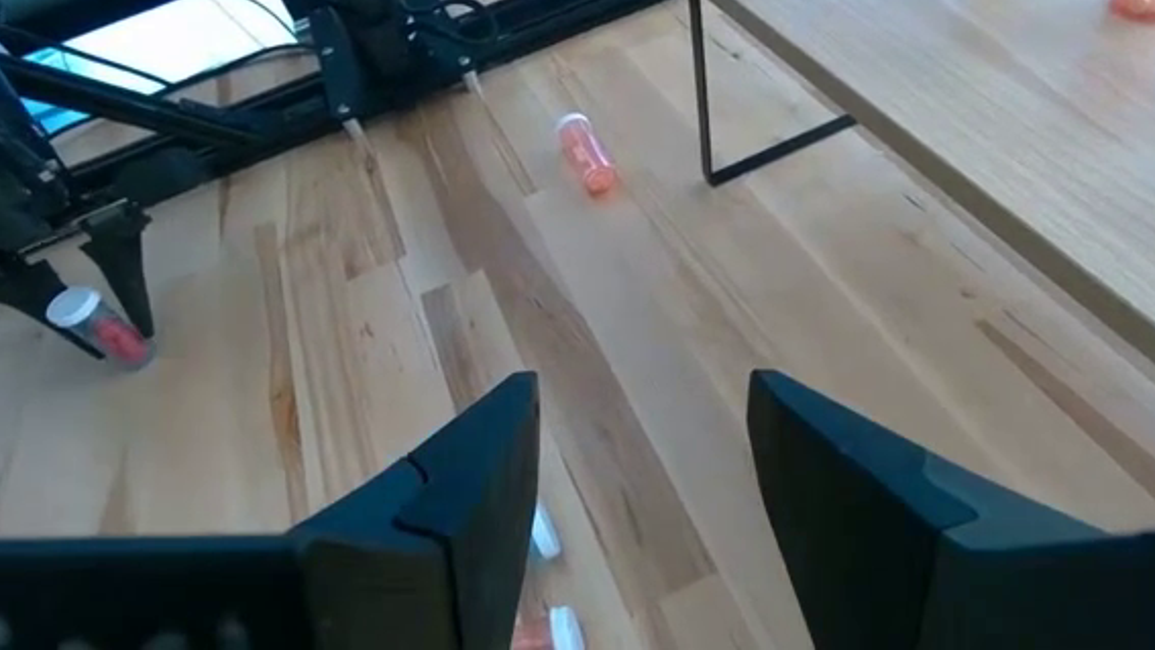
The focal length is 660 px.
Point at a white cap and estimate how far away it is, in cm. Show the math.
Position in the image: (74, 304)
Edges: (55, 324), (90, 289)
Size in pixels = √((90 − 55)² + (324 − 289)²) = 49 px
Real size ≈ 2.7 cm
Depth = focal length × real size / size in pixels = 660 × 2.7 / 49 = 36.4 cm
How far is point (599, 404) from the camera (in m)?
0.352
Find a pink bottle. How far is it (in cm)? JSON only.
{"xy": [585, 151], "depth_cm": 46.1}
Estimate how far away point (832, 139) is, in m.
0.447
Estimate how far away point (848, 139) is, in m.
0.444
